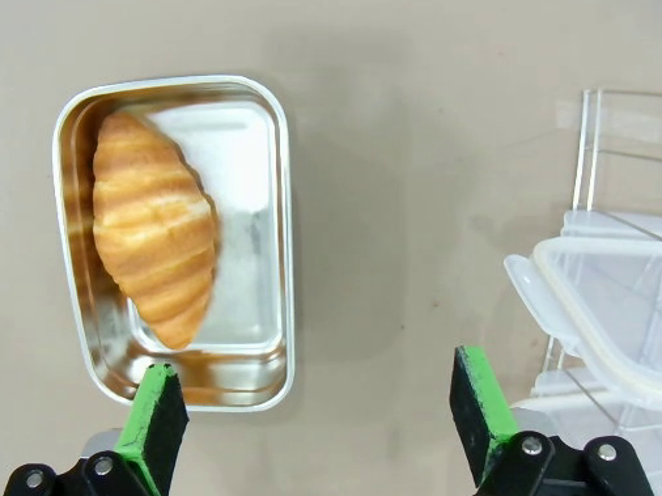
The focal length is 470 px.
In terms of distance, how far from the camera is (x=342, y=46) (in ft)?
0.88

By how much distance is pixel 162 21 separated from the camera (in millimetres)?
265

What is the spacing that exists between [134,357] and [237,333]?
0.08 metres

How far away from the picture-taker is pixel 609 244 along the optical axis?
28.7 cm

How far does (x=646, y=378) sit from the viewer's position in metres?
0.17

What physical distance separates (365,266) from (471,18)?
170 mm

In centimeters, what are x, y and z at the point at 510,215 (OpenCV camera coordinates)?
(11.4, -2.1, 28.7)

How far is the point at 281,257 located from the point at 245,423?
5.15 inches

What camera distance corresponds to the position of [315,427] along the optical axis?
32.1 centimetres

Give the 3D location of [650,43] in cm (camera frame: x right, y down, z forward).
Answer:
(22.4, -14.6, 25.9)

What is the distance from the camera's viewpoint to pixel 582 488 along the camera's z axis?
0.08m

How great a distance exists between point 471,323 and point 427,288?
40mm

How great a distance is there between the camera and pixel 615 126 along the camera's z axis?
27.3 centimetres

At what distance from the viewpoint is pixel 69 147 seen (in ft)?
0.78

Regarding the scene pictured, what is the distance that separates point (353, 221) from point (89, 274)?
0.545 ft

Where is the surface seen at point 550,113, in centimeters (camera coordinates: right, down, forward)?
(13.9, -8.7, 27.3)

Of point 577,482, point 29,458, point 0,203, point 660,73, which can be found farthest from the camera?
point 29,458

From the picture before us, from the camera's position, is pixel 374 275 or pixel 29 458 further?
pixel 29 458

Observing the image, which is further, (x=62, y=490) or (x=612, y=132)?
(x=612, y=132)

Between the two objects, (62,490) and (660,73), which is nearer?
(62,490)

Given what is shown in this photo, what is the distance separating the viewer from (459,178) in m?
0.28

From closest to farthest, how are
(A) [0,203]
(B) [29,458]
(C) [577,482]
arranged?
1. (C) [577,482]
2. (A) [0,203]
3. (B) [29,458]

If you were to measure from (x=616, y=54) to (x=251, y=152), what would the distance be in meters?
0.25
